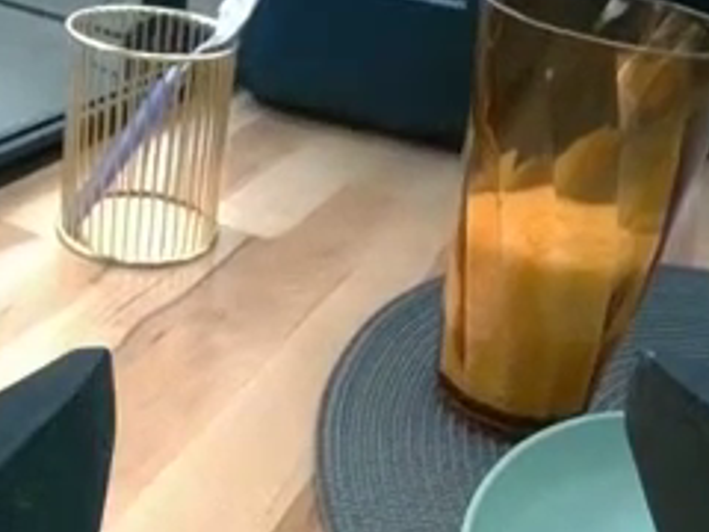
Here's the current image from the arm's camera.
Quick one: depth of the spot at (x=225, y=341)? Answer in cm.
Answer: approx. 40.4cm
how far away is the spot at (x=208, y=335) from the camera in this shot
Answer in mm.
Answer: approx. 406mm
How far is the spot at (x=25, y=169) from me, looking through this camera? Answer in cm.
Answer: approx. 51.5cm
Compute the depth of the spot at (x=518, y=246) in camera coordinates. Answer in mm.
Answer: approx. 340mm
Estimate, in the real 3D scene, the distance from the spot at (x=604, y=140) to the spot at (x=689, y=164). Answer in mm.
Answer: approx. 35mm
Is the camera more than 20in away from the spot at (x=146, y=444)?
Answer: no
